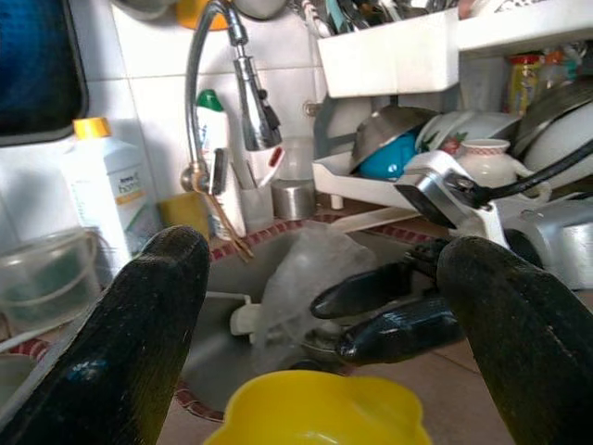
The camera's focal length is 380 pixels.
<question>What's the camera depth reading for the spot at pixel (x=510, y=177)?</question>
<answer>Maybe 52.0cm.</answer>
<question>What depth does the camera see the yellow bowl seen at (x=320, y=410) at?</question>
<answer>About 23.5cm.</answer>
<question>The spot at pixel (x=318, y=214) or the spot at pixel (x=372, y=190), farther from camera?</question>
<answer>The spot at pixel (x=318, y=214), I'd say.</answer>
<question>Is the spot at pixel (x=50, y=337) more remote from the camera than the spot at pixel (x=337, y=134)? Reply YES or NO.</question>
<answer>NO.</answer>
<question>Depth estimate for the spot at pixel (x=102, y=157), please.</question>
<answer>Roughly 44.9cm.</answer>
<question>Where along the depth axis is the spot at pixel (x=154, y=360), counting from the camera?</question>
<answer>Approximately 6.8cm.</answer>
